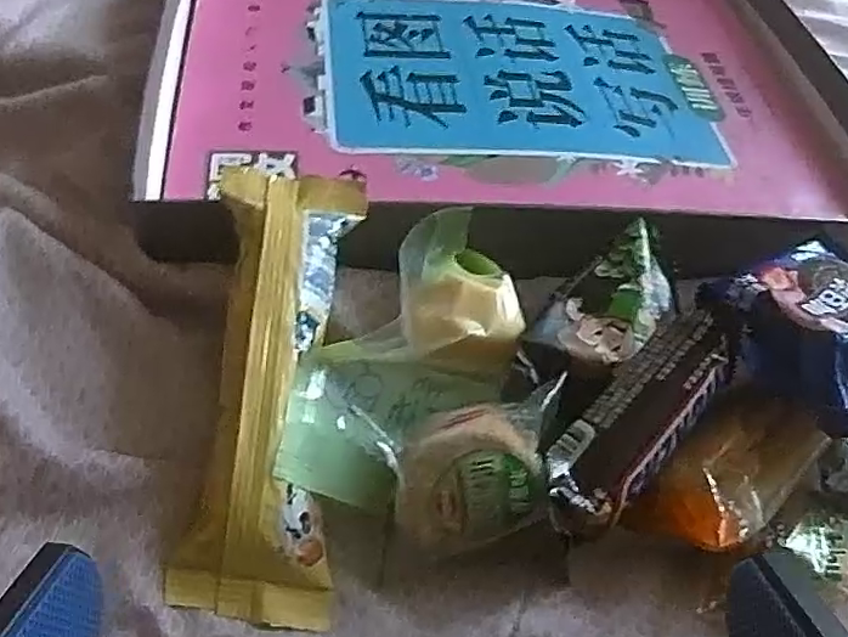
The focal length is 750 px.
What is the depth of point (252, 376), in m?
0.17
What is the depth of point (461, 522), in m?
0.17
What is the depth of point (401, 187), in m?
0.25
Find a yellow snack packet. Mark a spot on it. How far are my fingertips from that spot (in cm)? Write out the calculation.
Where the fingertips would meet: pixel (420, 532), depth ≈ 13.1 cm
Yellow snack packet: pixel (252, 554), depth ≈ 16.4 cm
Forward = object depth − fingertip depth = 16.4 − 13.1 = 3.3 cm
Right of the fingertips ≈ -3.9 cm
Down from the fingertips ≈ 1.5 cm
Straight-line distance = √(forward² + right² + down²) = √(3.3² + (-3.9)² + 1.5²) = 5.3 cm
